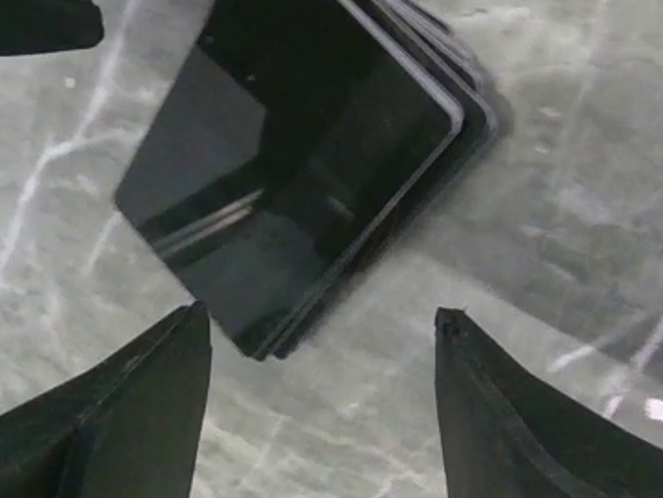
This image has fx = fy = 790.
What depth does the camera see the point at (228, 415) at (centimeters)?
Looks like 22.5 cm.

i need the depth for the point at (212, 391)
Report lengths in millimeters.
About 226 mm from the camera.

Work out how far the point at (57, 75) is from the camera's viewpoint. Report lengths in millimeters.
Estimated at 213 mm.

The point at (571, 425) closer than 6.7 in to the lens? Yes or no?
Yes.

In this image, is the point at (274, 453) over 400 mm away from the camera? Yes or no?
No.

